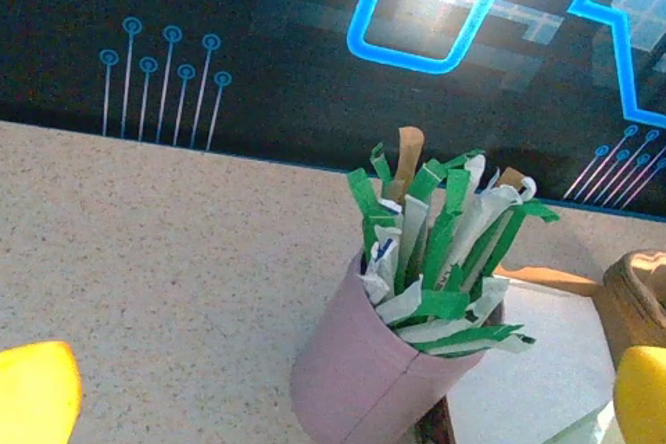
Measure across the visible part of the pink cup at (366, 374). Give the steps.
True size: about 9.3 cm
Endpoints: (311, 336), (422, 414)
Apparent size = sqrt((422 - 311)^2 + (414 - 336)^2) = 136 px
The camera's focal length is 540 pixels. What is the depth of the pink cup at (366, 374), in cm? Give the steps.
Depth = focal length * true size / apparent size = 540 * 9.3 / 136 = 36.9 cm
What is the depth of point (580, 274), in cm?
65.2
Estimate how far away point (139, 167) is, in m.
0.549
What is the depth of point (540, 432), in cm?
44.1
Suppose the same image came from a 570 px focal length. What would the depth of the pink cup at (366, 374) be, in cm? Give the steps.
Depth = focal length * true size / apparent size = 570 * 9.3 / 136 = 39.0 cm
